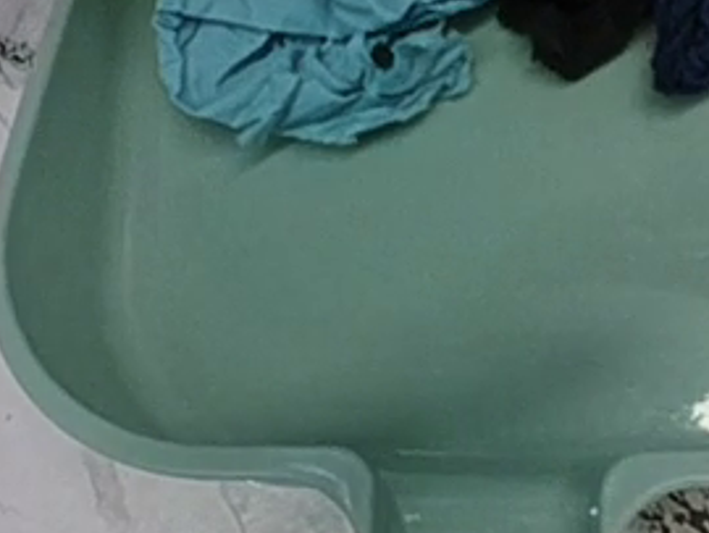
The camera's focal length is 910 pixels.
- What distance is there between point 358,245 and point 500,237 in cm? Just the number.
= 2.2
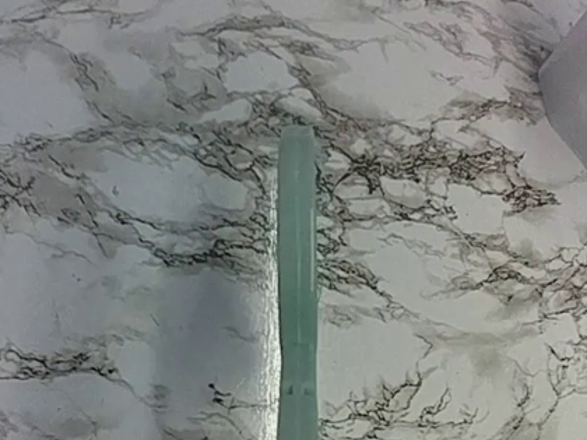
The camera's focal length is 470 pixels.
- What distance is there between point 368,270 and point 153,50 in cm? Just the number.
= 23.6
